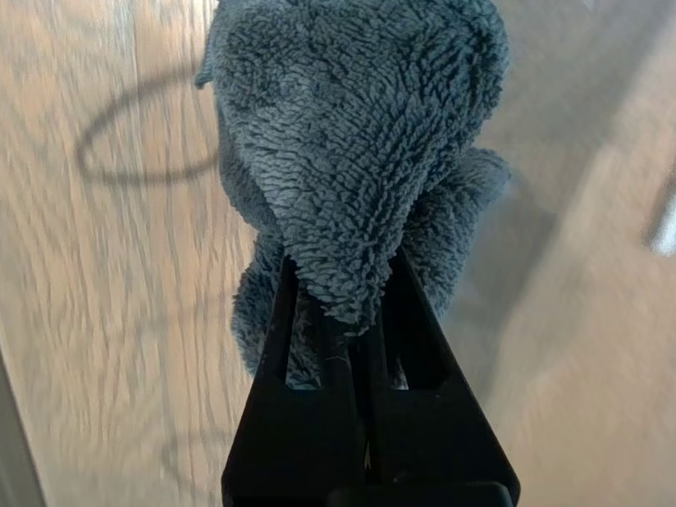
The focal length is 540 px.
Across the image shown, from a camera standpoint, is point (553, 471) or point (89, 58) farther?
point (553, 471)

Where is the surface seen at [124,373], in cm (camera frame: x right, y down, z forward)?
(-15.4, 8.7, 37.4)

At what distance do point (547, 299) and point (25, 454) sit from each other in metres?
0.414

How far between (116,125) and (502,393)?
0.300m

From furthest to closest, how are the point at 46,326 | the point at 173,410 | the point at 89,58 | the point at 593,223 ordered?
the point at 173,410, the point at 46,326, the point at 593,223, the point at 89,58

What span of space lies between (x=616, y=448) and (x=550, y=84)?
0.278 meters

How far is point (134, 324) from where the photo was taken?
1.148 feet

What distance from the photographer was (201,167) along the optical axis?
29.1 cm

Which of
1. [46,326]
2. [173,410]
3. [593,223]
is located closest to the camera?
[593,223]

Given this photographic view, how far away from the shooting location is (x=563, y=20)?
252mm

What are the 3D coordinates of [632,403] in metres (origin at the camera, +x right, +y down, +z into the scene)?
(0.198, 0.102, 0.378)

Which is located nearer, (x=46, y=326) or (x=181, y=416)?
(x=46, y=326)

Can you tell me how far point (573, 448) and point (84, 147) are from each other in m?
0.388

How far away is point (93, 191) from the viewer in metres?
0.299

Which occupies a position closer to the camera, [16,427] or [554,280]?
[554,280]

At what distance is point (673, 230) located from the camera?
305 mm

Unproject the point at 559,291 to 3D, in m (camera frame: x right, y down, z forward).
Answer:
(0.131, 0.023, 0.331)

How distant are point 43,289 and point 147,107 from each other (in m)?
0.149

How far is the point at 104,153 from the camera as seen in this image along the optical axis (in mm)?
286

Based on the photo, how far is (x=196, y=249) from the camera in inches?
12.55

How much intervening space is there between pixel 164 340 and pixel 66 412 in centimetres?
11.8

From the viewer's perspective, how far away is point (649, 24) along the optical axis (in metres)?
0.252

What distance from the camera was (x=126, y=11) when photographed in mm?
248
